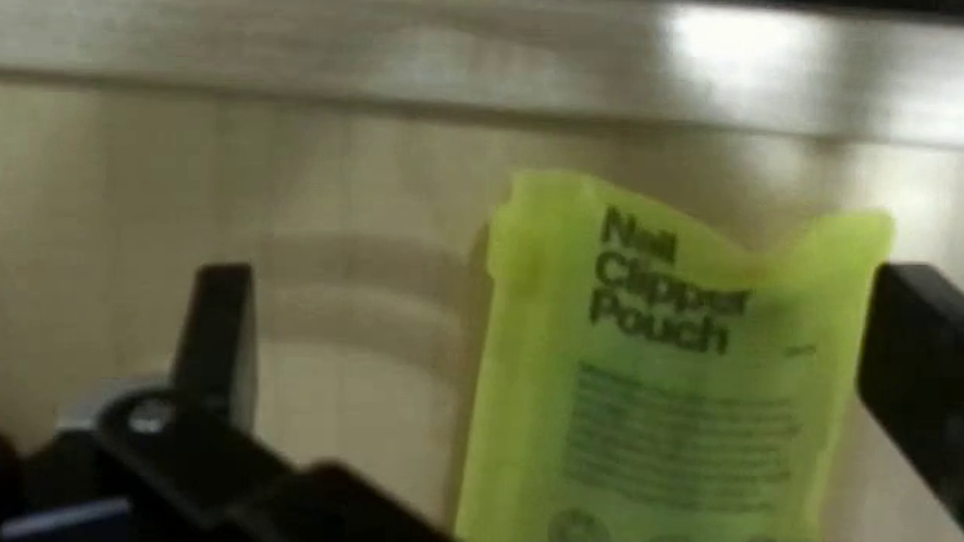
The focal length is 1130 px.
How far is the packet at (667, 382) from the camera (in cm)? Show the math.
Physical size: about 5.5 cm
Edge pixels: (482, 359), (846, 406)
Size in the image = sqrt((846 - 482)^2 + (406 - 359)^2) = 367 px
Distance from the camera = focal length * physical size / size in the image = 1130 * 5.5 / 367 = 16.9 cm
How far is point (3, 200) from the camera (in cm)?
17.3
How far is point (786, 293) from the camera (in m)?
0.16
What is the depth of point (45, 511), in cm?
11.0
